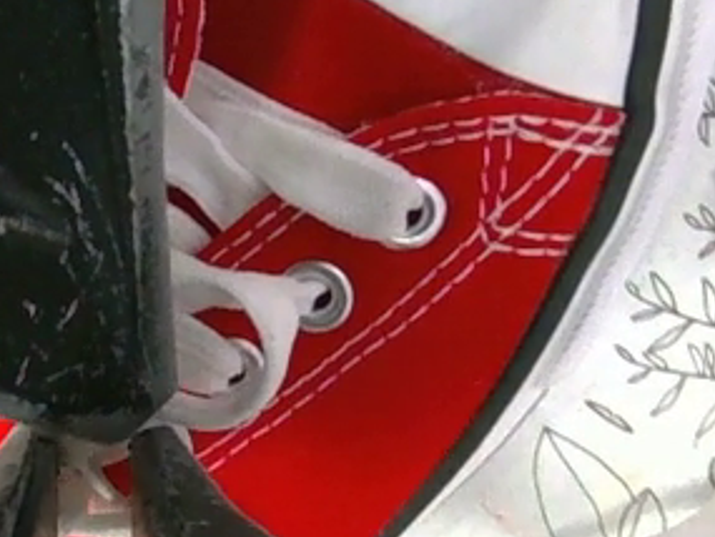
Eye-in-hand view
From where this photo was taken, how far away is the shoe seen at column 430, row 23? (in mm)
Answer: 137 millimetres
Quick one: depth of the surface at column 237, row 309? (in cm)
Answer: 14.5 centimetres
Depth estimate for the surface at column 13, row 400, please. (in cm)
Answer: 11.2 centimetres
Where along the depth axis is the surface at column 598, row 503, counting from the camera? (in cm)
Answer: 18.4 centimetres
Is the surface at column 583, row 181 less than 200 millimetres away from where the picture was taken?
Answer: yep
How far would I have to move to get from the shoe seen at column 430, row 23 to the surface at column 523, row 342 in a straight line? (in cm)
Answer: 4.4 centimetres
